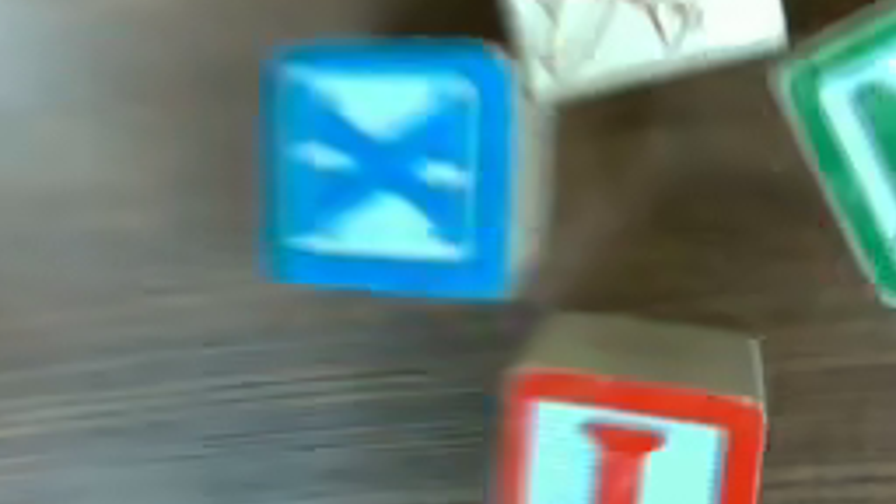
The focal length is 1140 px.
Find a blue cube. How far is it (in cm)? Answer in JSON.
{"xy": [400, 127], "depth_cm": 13.7}
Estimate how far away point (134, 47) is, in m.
0.179
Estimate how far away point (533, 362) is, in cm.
13.9
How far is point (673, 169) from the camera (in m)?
0.158
